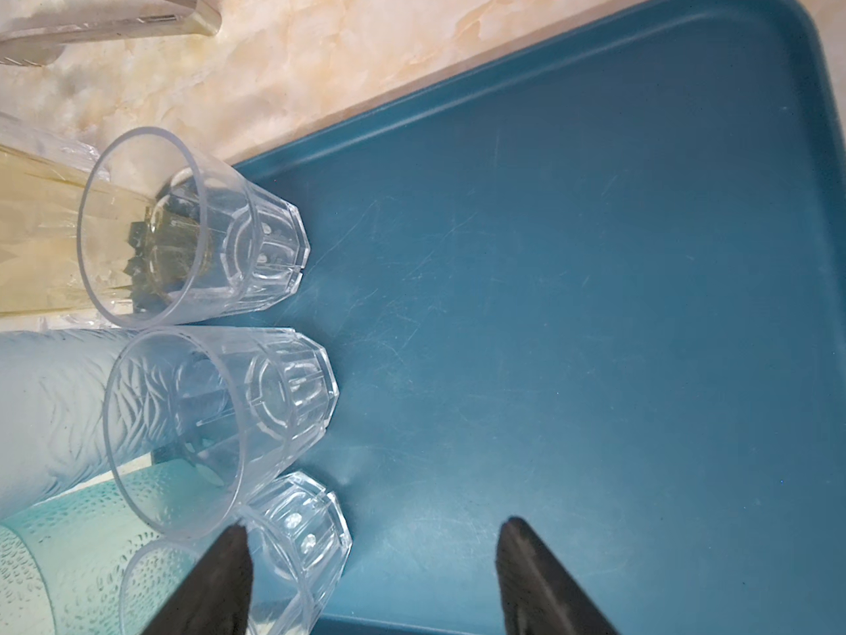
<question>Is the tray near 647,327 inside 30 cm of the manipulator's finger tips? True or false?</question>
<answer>True</answer>
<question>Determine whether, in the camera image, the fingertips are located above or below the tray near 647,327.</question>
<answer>Below</answer>
